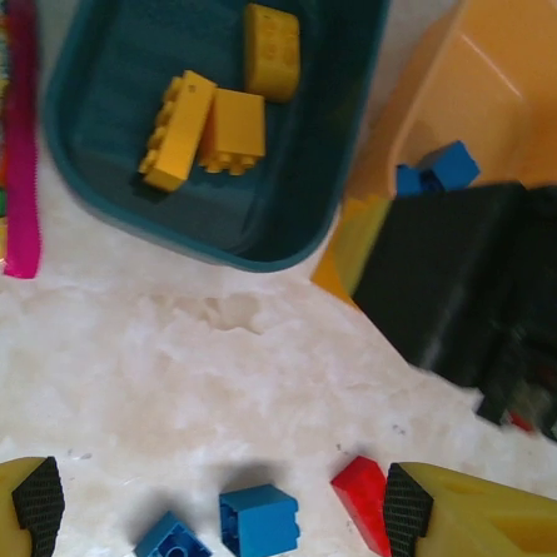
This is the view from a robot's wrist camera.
<question>Sweeping upward from the bottom border of the picture, would the blue brick at 170,551 be reached after the yellow lego at 165,168?</question>
<answer>No.</answer>
<question>If this photo were rotated 360 degrees, which side would the yellow lego at 165,168 be on, right or left?</question>
<answer>Left.</answer>
<question>Gust hitting the blue brick at 170,551 on its centre-facing side: would it move left or right in the photo?</question>
<answer>Left.</answer>
<question>Treated as a south-up map, would the yellow lego at 165,168 lie to the south of the blue brick at 170,551?</question>
<answer>Yes.</answer>
